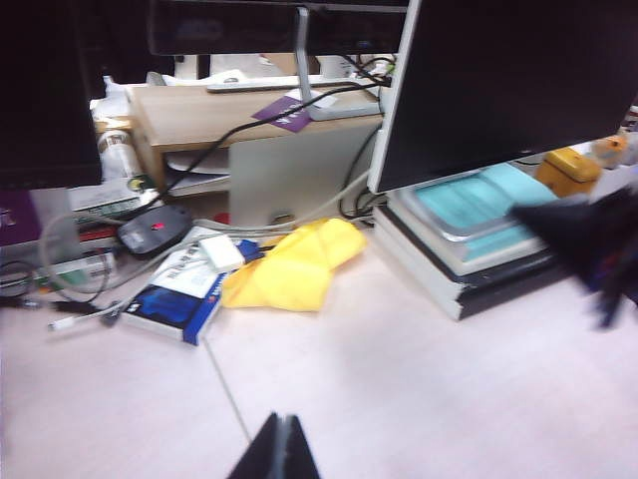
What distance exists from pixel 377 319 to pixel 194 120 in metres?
0.412

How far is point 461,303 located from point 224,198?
1.312 feet

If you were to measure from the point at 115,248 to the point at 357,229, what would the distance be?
0.375 m

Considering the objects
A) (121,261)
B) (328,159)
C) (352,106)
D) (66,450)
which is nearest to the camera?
(66,450)

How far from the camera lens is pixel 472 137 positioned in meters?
0.562

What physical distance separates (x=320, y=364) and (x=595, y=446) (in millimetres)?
326

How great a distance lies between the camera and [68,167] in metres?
0.316

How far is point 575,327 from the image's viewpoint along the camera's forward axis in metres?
0.662

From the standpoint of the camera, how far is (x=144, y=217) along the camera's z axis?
2.079 ft

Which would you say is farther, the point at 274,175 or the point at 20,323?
the point at 274,175

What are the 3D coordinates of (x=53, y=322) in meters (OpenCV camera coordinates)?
(-0.323, 0.097, 0.536)

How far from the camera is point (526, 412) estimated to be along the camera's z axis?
539 mm

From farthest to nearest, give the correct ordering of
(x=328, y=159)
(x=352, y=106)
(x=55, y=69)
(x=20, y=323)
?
1. (x=352, y=106)
2. (x=328, y=159)
3. (x=20, y=323)
4. (x=55, y=69)

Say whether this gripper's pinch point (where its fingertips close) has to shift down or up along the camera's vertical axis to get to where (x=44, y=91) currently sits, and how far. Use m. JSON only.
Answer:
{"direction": "up", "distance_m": 0.132}

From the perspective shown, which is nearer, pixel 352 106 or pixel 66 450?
pixel 66 450

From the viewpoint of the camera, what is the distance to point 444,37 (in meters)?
0.441

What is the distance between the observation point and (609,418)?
0.548 metres

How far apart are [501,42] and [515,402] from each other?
1.355ft

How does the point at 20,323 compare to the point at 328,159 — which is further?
the point at 328,159

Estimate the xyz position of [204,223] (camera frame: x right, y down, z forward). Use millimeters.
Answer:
(-186, -27, 685)

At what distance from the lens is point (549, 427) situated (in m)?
0.527

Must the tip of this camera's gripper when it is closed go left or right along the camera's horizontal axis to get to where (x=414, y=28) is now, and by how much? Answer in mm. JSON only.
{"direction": "right", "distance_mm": 89}

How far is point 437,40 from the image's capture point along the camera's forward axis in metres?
0.438

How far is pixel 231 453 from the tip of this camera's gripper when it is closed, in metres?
0.408

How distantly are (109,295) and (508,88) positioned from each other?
1.824 ft

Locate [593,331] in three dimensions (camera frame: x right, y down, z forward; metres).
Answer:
(0.387, 0.132, 0.661)

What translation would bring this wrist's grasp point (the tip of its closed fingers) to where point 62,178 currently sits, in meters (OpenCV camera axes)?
(-0.176, -0.082, 0.223)
